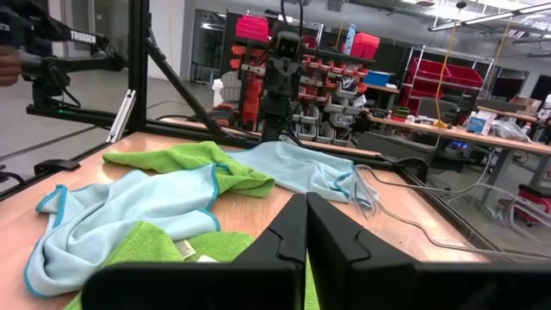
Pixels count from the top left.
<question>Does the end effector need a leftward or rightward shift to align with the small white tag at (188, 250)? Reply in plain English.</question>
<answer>Left for the small white tag at (188, 250).</answer>
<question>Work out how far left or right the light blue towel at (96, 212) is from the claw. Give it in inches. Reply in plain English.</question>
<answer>Estimate: 9.2in left.</answer>
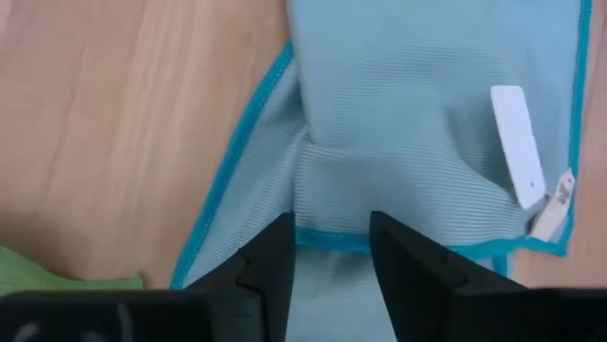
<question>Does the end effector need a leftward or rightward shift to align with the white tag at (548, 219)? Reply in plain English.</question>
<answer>Right for the white tag at (548, 219).</answer>
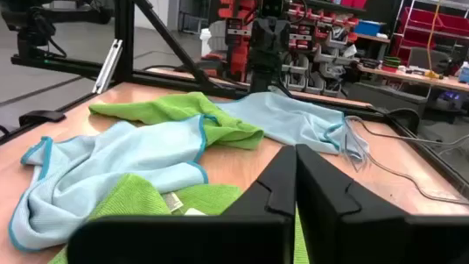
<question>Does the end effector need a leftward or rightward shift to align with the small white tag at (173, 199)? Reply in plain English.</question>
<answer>Left for the small white tag at (173, 199).</answer>
